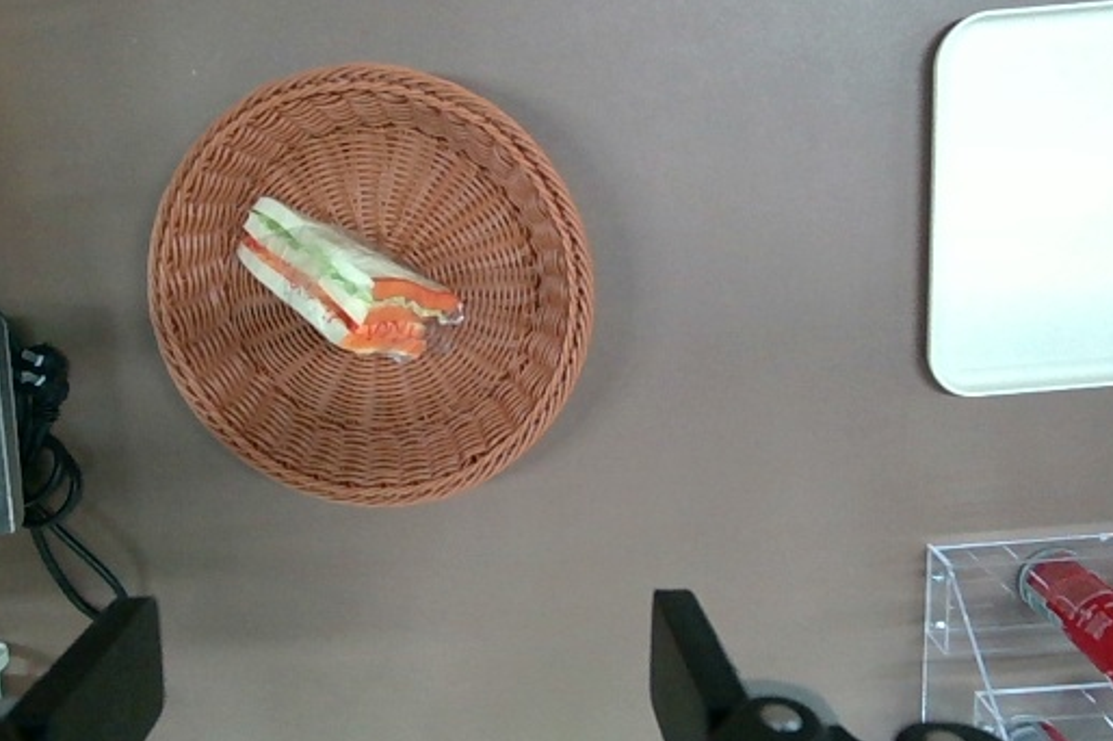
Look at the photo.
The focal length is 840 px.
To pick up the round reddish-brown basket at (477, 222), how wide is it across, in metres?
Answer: 0.295
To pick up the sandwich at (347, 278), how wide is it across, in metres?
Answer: 0.060
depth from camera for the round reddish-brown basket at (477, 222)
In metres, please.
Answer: 0.583
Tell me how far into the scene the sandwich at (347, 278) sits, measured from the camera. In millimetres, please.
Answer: 509
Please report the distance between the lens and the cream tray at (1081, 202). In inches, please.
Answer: 22.9
